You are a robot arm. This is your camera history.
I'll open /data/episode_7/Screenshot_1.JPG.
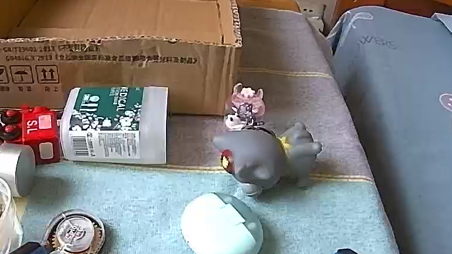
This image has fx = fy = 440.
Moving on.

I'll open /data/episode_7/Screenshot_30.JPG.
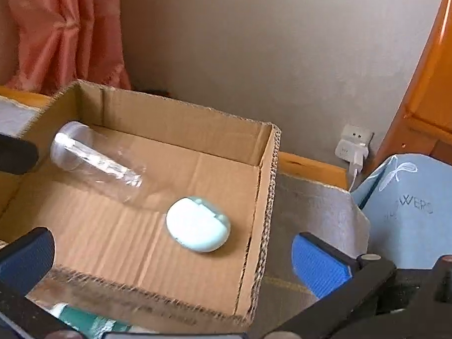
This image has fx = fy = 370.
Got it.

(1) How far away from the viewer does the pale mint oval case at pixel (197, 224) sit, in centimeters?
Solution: 33.1 cm.
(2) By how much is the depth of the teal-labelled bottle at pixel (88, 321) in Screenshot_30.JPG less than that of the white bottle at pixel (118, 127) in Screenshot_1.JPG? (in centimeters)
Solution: 8.0 cm.
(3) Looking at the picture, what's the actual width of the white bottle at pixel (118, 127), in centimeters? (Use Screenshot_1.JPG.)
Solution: 8.4 cm.
